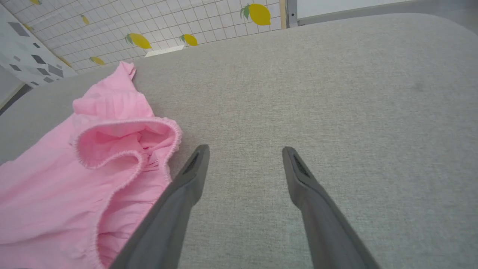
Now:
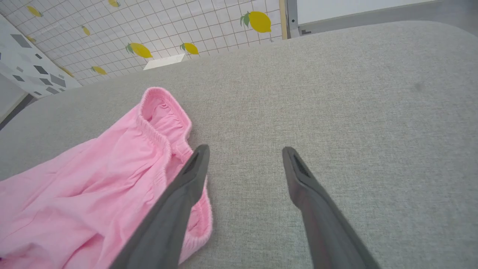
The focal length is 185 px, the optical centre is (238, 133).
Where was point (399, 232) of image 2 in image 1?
[385, 196]
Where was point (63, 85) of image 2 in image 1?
[61, 75]
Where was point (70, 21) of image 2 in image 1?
[69, 9]
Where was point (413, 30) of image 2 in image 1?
[406, 21]
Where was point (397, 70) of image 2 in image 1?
[389, 56]
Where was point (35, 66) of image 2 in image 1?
[32, 55]
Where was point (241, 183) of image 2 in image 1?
[240, 156]
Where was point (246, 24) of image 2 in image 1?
[246, 16]
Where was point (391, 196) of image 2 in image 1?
[379, 166]
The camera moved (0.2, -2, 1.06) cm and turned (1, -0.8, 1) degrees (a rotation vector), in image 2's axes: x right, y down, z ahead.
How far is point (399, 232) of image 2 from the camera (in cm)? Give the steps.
In image 1: (385, 196)
Lens distortion: too large to triangulate
Depth by eye ≈ 12.3 cm
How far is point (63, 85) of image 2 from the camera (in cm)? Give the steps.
In image 1: (61, 75)
Lens distortion: too large to triangulate
Depth by eye ≈ 107.2 cm
